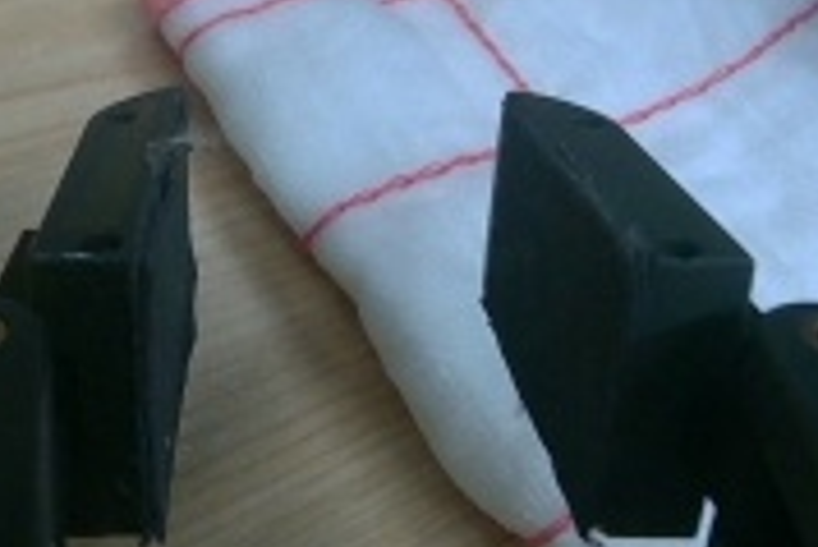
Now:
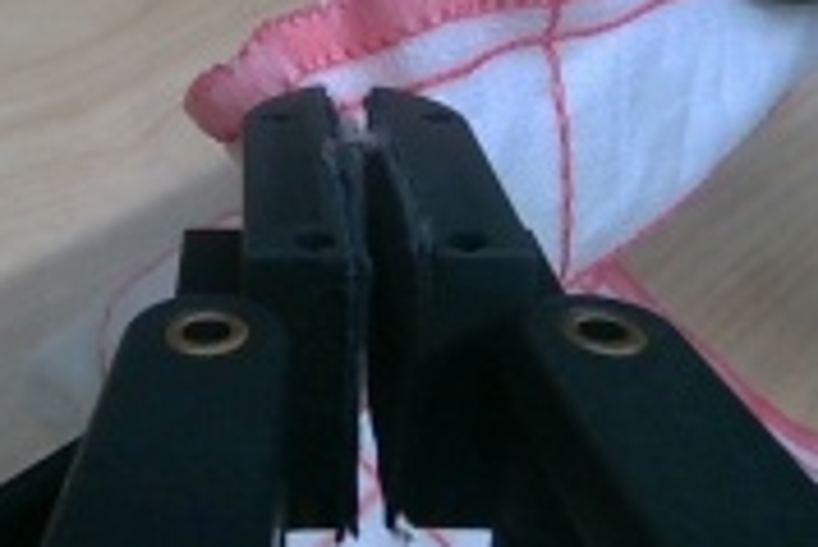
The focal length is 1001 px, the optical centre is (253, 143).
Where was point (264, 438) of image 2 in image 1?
on the gripper
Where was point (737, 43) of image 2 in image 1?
moved
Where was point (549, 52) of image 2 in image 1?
moved
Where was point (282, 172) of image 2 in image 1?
on the gripper
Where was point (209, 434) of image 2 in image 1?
on the gripper
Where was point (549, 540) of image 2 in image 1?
on the gripper
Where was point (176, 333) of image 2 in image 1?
on the gripper
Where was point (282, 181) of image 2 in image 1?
on the gripper
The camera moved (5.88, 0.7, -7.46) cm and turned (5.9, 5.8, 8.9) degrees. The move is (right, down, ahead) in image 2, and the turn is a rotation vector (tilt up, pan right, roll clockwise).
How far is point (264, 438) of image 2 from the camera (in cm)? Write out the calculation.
Match in image 1: it moves with the camera, so can't triangulate
Depth by eye ~ 6.2 cm
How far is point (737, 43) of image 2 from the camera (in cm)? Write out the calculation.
Match in image 1: it moved, so can't triangulate
Depth by eye ~ 15.5 cm
